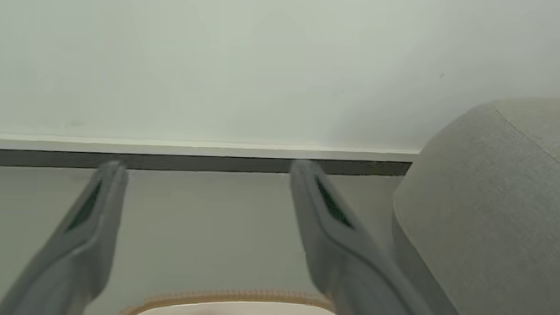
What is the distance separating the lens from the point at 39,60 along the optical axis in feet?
1.901

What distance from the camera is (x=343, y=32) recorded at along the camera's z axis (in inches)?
28.58

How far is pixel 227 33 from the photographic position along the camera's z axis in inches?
25.83

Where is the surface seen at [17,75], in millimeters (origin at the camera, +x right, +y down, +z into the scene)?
(-415, -131, 580)

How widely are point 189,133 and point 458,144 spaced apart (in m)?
0.436

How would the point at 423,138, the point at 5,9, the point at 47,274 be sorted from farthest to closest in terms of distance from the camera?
the point at 423,138 → the point at 5,9 → the point at 47,274

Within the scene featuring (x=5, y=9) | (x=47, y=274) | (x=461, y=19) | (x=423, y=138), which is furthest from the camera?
(x=423, y=138)

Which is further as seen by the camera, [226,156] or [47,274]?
[226,156]

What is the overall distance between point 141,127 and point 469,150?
0.516m

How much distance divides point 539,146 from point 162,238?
0.533 meters

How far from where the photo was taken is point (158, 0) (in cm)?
58.6

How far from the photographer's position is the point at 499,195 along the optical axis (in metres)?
0.550

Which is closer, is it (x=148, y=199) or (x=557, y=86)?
(x=148, y=199)

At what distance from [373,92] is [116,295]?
58.8 centimetres

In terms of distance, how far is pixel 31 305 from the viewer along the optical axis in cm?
6.2

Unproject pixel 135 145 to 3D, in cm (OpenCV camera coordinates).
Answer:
(-26.6, -2.1, 72.4)

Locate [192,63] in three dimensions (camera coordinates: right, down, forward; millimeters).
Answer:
(-145, -159, 670)

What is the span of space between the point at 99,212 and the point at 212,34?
0.608 m

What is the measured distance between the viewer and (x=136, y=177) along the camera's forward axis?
2.459 feet

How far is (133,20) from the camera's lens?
592 millimetres

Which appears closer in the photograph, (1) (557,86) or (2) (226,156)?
(2) (226,156)

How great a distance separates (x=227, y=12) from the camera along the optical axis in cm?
63.4

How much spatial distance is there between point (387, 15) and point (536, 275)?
44.8 cm
